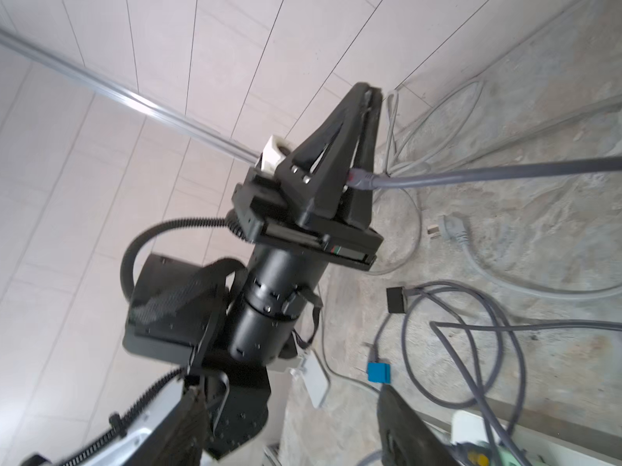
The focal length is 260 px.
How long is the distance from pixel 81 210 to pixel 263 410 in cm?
66.0

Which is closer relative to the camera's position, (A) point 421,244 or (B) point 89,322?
(A) point 421,244

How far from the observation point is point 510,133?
1.288 feet

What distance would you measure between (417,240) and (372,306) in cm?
14.3

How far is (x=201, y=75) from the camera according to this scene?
58.4 cm

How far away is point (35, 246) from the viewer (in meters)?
0.535

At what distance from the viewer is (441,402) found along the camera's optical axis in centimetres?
34.4

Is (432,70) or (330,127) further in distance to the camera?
(432,70)

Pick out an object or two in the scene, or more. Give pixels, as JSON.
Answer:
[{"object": "thick grey cable", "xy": [492, 173]}]

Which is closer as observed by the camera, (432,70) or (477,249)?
(477,249)

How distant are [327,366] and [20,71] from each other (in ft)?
3.160

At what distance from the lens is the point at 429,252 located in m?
0.440

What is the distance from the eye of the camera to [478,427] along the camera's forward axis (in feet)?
0.914

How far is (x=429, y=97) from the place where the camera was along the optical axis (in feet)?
1.791

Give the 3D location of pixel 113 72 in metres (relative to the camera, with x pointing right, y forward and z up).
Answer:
(-0.482, 0.614, 0.364)

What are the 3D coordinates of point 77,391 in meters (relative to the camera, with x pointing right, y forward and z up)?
(-0.520, 0.519, -0.330)

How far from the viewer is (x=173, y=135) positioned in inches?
28.12
